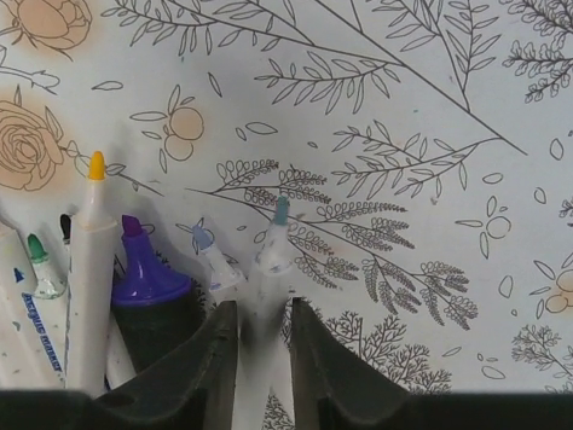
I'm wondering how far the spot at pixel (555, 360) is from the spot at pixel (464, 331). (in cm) I get 4.1 centimeters.
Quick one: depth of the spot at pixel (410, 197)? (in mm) Depth: 154 millimeters.
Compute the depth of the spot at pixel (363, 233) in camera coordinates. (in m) It's roughly 0.158 meters from the lens.
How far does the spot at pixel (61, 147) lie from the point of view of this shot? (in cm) Somewhere near 14.1 centimeters.
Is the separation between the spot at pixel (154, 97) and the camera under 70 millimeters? nope
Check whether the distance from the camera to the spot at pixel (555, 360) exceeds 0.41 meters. nope
